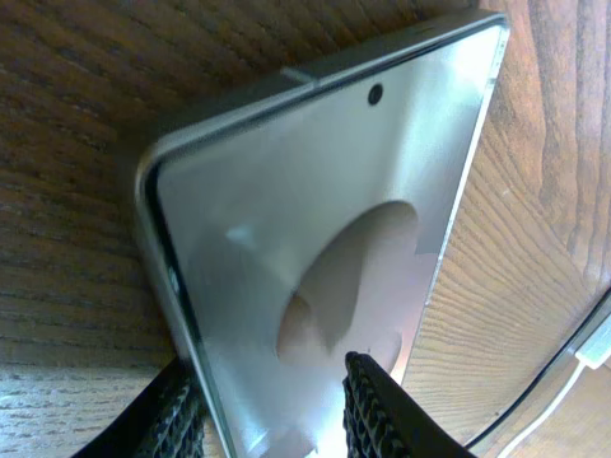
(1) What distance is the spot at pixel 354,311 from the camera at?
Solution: Depth: 11.0 centimeters.
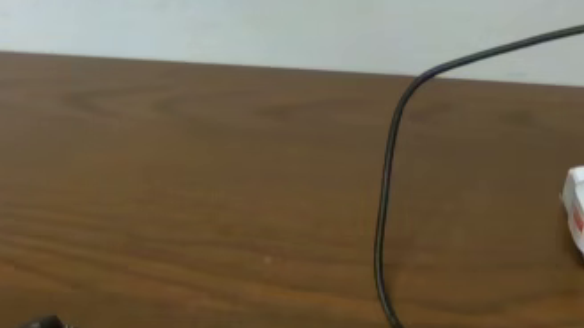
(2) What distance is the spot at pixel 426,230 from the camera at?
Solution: Depth: 38.4 centimeters.
